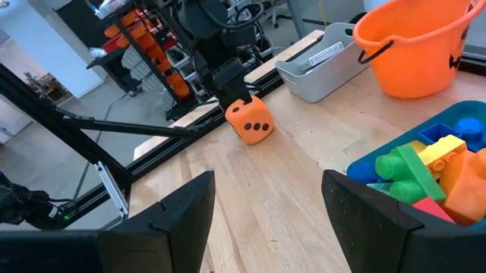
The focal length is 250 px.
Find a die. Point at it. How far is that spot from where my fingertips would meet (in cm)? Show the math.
Where the fingertips would meet: at (267, 179), depth ~ 10.9 cm
Die: at (248, 117), depth ~ 51.1 cm
Forward = object depth - fingertip depth = 51.1 - 10.9 = 40.2 cm
Right of the fingertips ~ -0.1 cm
Down from the fingertips ~ -6.2 cm
Total distance = sqrt(forward**2 + right**2 + down**2) = sqrt(40.2**2 + (-0.1)**2 + (-6.2)**2) = 40.7 cm
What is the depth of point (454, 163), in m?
0.260
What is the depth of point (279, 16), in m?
3.647
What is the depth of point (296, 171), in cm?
44.1
